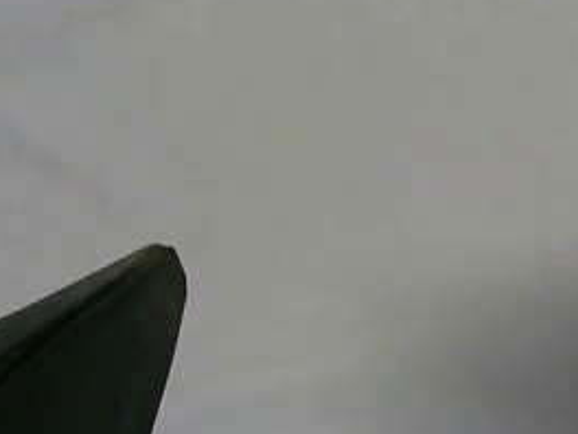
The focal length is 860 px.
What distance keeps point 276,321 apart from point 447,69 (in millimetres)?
107

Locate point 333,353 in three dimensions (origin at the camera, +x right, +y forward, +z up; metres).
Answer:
(0.016, 0.300, -0.047)

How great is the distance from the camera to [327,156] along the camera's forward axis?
29.5cm

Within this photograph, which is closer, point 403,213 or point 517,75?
point 517,75

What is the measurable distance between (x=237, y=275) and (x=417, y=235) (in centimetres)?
7.0

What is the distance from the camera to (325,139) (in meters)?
0.295

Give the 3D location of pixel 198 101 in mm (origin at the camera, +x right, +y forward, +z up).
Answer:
(-31, 317, 41)

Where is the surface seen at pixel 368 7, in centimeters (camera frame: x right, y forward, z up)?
(2.7, 28.3, 7.0)

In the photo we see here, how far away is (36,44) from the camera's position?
34.8cm

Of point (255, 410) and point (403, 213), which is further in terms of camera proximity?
point (255, 410)

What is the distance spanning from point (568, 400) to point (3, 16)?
0.257m

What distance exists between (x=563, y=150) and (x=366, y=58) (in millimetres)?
73

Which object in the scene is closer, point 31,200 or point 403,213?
point 403,213

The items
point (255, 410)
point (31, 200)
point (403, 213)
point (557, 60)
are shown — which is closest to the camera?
point (557, 60)

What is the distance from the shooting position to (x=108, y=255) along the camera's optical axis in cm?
34.1

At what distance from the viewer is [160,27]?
1.054ft

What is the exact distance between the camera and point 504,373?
0.272m

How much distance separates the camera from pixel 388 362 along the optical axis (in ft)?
0.954

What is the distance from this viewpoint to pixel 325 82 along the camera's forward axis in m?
0.293

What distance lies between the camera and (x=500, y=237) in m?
0.269

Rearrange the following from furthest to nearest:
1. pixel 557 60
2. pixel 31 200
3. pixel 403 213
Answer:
pixel 31 200, pixel 403 213, pixel 557 60

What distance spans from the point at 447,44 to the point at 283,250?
92mm

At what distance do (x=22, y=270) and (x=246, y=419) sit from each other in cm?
11.0
